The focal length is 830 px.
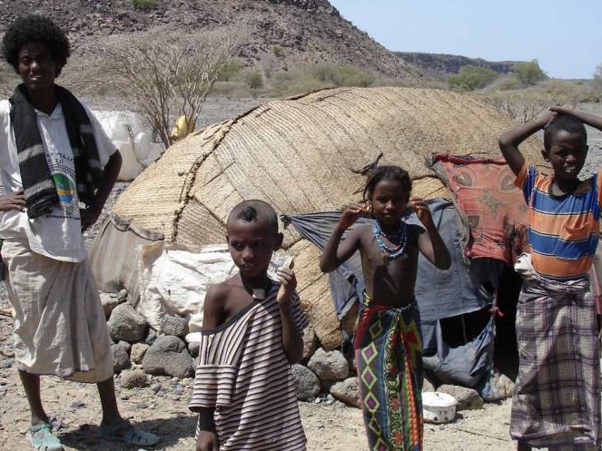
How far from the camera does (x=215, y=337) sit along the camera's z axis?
2.72 m

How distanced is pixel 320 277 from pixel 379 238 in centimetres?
166

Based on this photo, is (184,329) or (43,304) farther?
(184,329)

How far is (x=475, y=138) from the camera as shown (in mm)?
5495

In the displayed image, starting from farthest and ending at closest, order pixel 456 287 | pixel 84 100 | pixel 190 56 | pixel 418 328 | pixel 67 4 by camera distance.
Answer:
pixel 67 4, pixel 84 100, pixel 190 56, pixel 456 287, pixel 418 328

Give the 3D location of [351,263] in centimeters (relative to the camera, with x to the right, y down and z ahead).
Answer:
(29, 22, 478)

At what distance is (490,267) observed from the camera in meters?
4.76

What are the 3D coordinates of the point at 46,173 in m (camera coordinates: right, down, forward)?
(-1.11, -0.23, 3.58)

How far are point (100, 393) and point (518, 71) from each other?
59126mm

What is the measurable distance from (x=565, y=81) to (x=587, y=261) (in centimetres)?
4371

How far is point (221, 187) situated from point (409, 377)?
2.39 meters

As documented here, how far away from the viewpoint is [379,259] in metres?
3.24

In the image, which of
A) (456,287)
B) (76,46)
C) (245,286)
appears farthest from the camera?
(76,46)

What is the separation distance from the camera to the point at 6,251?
371cm

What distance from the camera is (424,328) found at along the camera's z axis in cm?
476

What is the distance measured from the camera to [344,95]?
581 centimetres

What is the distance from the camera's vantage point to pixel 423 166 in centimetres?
520

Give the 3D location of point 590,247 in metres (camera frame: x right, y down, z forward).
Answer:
(1.15, 0.09, 3.34)

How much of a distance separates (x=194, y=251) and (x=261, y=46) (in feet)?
135

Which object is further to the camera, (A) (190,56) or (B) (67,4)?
(B) (67,4)

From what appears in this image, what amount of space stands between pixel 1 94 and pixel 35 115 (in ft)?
27.6

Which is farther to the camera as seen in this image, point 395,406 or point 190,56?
point 190,56

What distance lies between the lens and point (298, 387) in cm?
462
